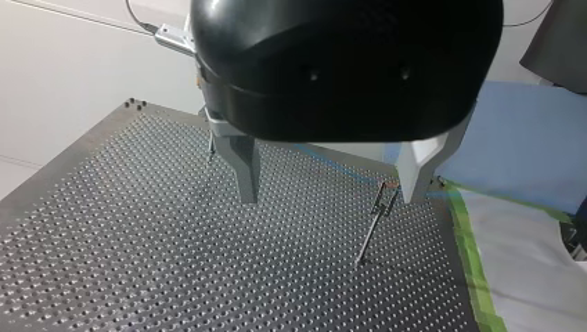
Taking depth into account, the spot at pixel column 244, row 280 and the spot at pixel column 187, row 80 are 1.01 meters apart.
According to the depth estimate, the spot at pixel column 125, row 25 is 1.39 meters from the camera.
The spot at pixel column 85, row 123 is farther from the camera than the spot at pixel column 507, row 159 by 0.36 meters.
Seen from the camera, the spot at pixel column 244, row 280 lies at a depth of 0.64 meters.
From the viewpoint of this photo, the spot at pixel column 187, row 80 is 1.47 meters away.
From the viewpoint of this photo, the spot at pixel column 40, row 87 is 1.53 meters away.
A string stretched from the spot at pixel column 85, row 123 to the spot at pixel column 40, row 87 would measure 0.19 meters.
